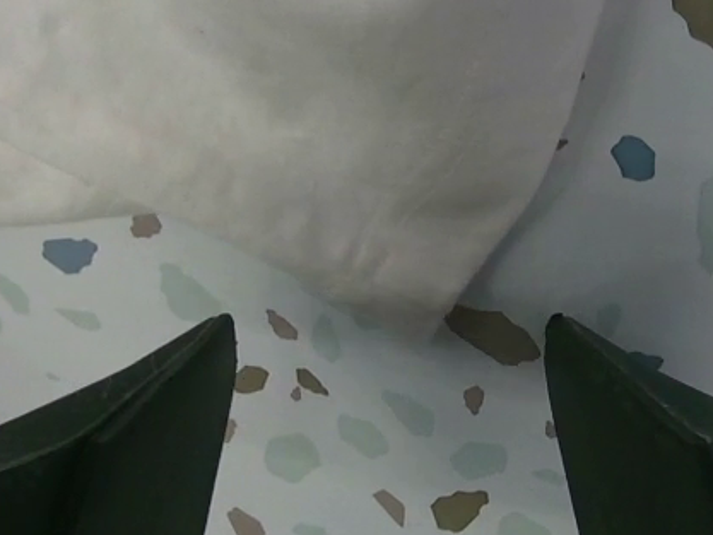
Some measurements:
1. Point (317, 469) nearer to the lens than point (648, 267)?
No.
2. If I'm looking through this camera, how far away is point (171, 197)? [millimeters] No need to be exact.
145
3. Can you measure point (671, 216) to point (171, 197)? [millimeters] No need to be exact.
103
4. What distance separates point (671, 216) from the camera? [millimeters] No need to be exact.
130
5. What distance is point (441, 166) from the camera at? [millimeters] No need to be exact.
140
